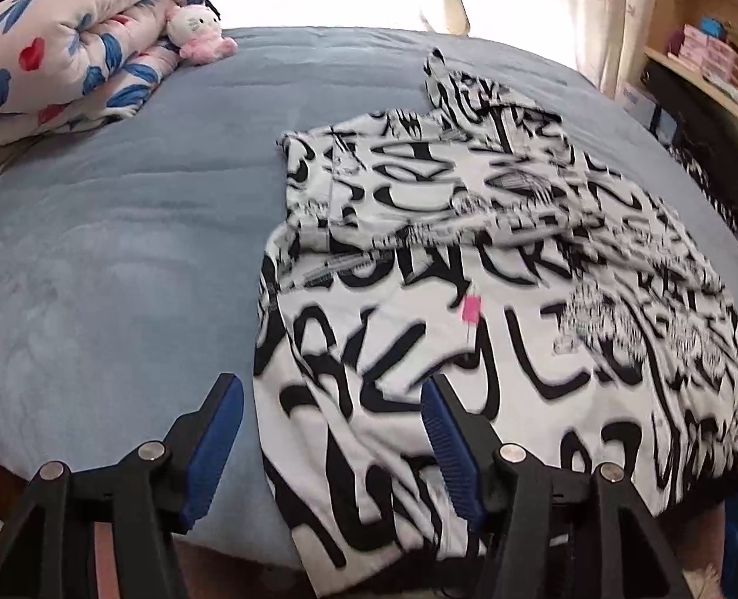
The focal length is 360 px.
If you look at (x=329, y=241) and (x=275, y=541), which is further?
(x=329, y=241)

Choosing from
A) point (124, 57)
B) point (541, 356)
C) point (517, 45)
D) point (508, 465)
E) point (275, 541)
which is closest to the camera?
point (508, 465)

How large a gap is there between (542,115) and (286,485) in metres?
0.67

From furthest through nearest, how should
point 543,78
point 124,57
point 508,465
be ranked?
point 543,78, point 124,57, point 508,465

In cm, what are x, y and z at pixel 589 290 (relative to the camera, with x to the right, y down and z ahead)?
(20.4, -0.7, 29.1)

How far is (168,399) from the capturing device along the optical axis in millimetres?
216

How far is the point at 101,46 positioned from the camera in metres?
0.38

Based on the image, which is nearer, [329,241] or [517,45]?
[329,241]

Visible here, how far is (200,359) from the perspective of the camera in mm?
238

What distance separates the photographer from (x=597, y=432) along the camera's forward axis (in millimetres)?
192

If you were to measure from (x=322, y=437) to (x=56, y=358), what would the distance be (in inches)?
9.35

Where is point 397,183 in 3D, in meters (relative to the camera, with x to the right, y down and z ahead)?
(0.033, -0.130, 0.393)

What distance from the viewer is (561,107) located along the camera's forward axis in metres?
0.66

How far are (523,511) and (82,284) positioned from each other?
0.37 meters

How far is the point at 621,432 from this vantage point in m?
0.19

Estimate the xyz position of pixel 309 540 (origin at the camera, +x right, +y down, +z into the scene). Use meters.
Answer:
(-0.029, 0.133, 0.166)

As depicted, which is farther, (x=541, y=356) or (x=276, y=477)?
(x=541, y=356)

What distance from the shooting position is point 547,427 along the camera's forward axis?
7.72 inches

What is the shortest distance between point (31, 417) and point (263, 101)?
0.57 meters

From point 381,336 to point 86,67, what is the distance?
62.7 centimetres

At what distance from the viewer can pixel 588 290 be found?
0.29m

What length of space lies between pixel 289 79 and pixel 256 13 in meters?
0.69

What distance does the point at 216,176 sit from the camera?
1.293ft
